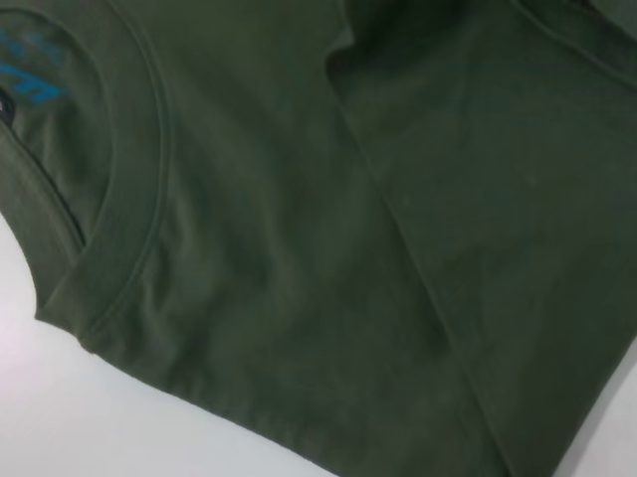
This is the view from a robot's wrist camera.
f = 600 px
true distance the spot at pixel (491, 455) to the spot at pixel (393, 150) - 10.6 centimetres
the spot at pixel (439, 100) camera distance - 20.8 centimetres
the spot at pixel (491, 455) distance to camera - 19.4 centimetres
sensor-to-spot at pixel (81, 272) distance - 23.8 centimetres
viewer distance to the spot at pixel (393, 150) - 21.1 centimetres
